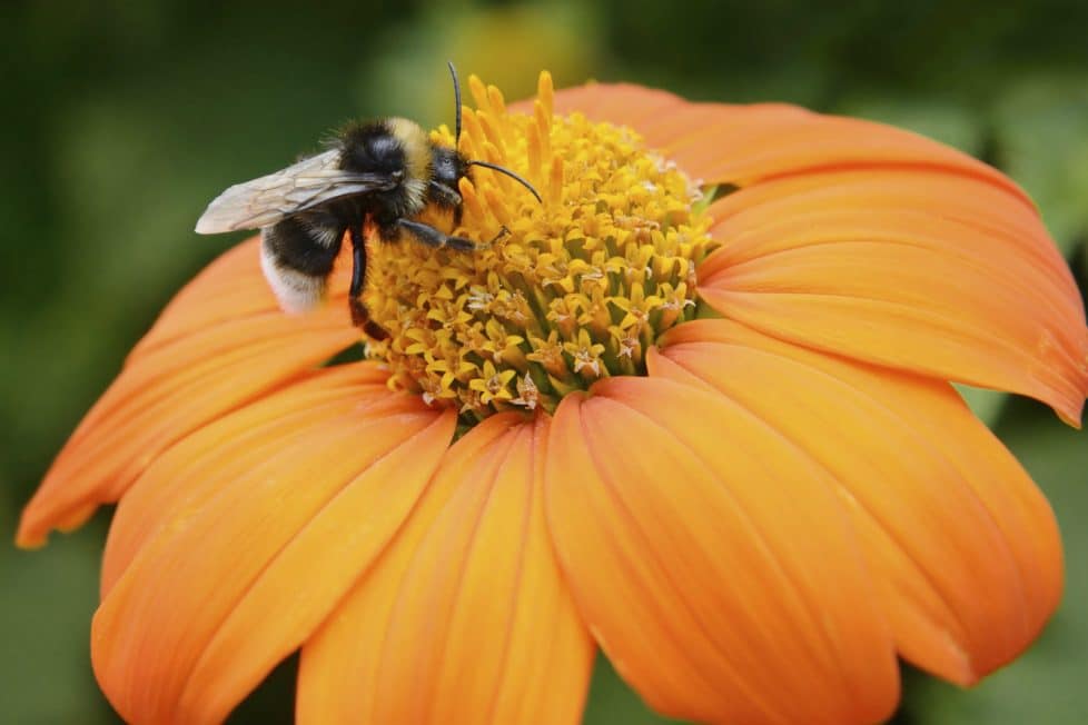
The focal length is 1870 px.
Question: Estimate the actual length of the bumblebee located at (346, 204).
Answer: Roughly 0.7 inches at its longest.

